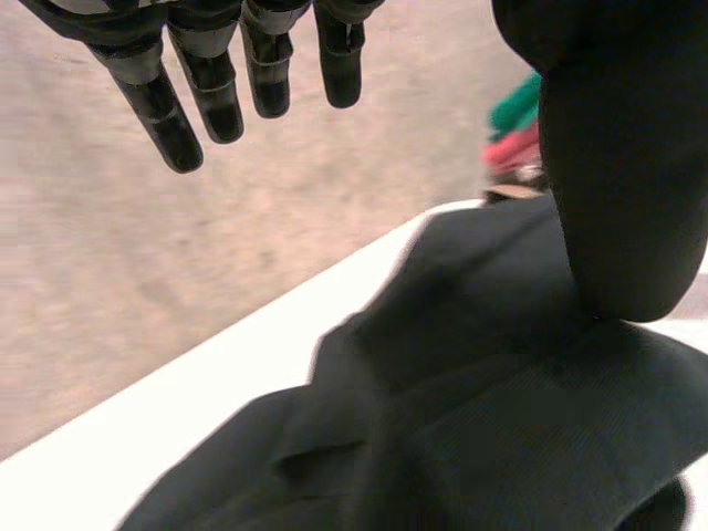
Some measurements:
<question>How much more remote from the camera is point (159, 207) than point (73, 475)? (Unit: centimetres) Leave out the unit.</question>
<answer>21.2</answer>
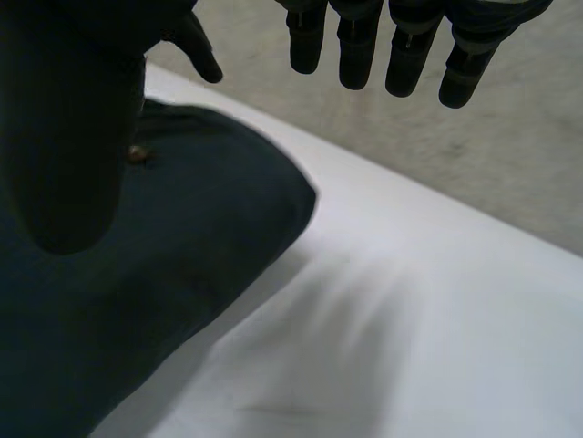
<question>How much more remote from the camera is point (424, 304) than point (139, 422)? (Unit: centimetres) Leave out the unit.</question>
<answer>13.4</answer>
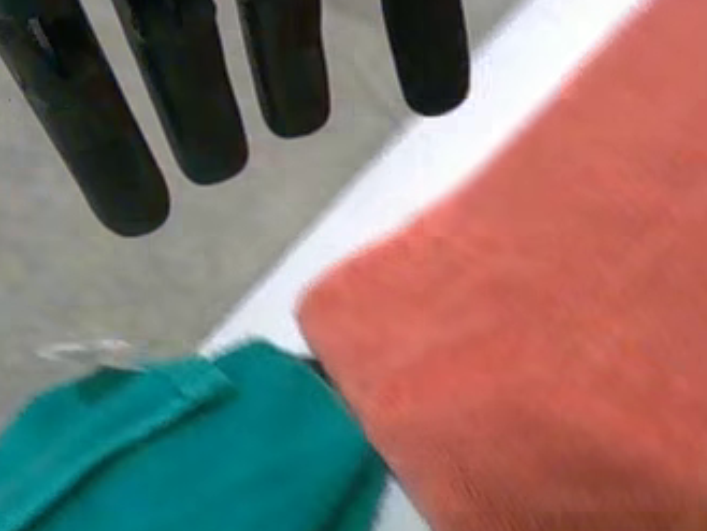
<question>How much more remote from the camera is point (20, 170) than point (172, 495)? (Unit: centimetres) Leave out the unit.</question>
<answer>31.5</answer>
